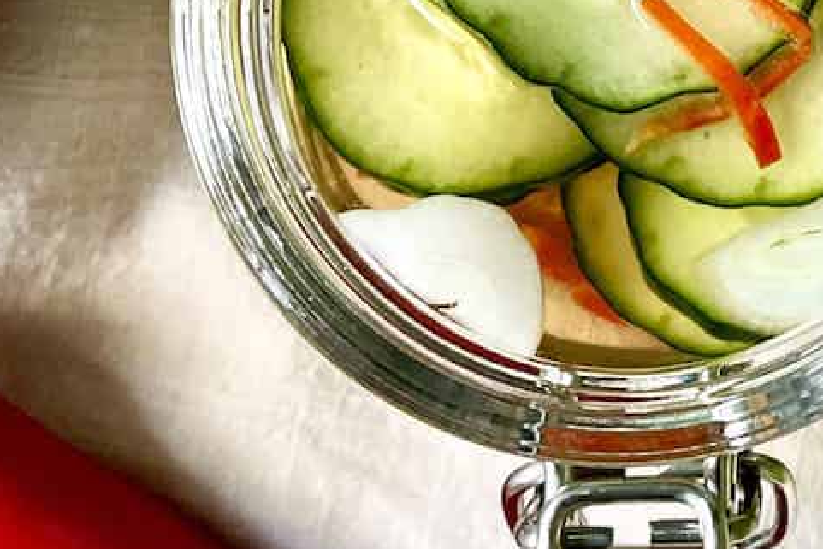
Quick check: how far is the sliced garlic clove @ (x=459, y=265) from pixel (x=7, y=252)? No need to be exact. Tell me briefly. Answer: ~0.06 metres
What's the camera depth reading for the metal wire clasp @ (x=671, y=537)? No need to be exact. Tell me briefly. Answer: 0.35 metres.
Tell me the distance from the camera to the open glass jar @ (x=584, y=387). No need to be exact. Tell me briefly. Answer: Estimated at 0.34 metres.
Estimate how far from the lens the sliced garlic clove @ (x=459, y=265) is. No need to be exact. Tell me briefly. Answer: It's roughly 0.34 metres from the lens.
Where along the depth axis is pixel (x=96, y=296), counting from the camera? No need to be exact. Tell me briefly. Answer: Looks like 0.37 metres.
